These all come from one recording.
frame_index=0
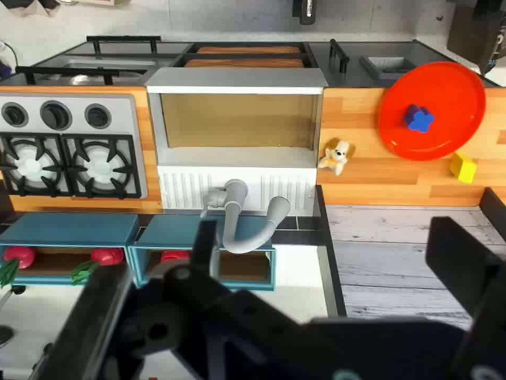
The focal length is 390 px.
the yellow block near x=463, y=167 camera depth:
71.5 cm
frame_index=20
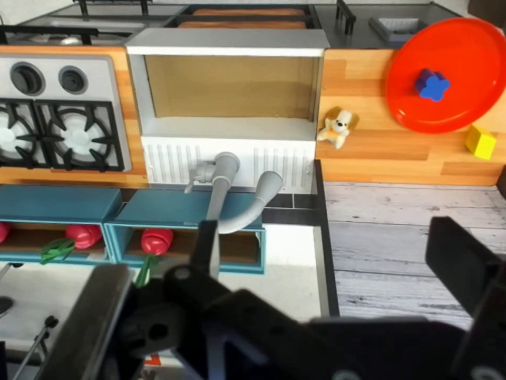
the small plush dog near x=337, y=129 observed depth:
66.8 cm
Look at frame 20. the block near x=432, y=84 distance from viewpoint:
59.5 cm
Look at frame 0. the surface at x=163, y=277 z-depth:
11.3 cm
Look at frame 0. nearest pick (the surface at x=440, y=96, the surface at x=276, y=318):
the surface at x=276, y=318
